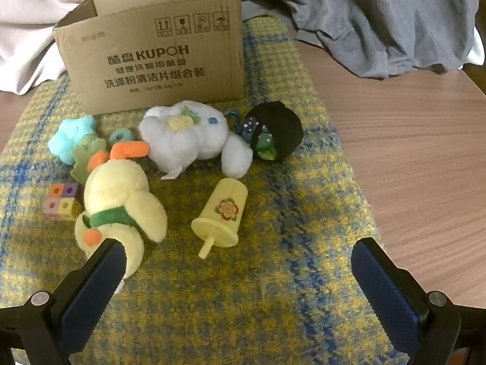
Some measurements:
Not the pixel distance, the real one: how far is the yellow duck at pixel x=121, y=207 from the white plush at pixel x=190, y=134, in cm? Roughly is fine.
Roughly 9 centimetres in a straight line.
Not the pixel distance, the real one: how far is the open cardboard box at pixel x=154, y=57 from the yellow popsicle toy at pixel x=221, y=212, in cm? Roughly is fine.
Roughly 20 centimetres in a straight line.
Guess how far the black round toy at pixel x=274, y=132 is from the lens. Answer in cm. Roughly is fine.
Somewhere near 26 centimetres.
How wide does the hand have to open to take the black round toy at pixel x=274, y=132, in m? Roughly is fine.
0.06 metres
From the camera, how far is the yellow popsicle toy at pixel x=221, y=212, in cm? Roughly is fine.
23 centimetres.
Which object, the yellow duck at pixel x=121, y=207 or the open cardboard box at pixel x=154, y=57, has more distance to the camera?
The open cardboard box, it's more distant.
